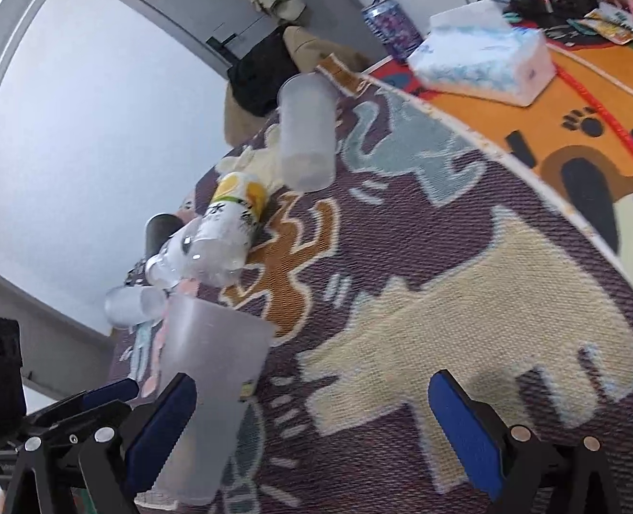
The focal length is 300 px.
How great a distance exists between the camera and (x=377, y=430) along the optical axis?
0.445 feet

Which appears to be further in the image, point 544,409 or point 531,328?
point 531,328

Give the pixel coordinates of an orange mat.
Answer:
(595, 122)

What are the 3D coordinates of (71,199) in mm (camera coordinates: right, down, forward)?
(-1723, -465, 1523)

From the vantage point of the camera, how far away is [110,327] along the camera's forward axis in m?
2.358

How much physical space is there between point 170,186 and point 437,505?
2.005m

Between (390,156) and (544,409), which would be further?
(390,156)

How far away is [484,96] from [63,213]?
2.413m

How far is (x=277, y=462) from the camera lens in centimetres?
16.0

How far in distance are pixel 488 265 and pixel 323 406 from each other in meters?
0.130

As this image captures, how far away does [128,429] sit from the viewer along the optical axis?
0.212ft

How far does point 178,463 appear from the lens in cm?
13.9

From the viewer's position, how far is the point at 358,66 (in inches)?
27.80

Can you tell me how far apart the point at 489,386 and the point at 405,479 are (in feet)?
0.205

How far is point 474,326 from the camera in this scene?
0.437ft

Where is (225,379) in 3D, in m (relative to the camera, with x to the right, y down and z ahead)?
(-0.057, 0.076, 0.167)

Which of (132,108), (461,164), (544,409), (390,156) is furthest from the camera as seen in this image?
(132,108)

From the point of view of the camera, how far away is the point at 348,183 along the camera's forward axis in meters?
0.280
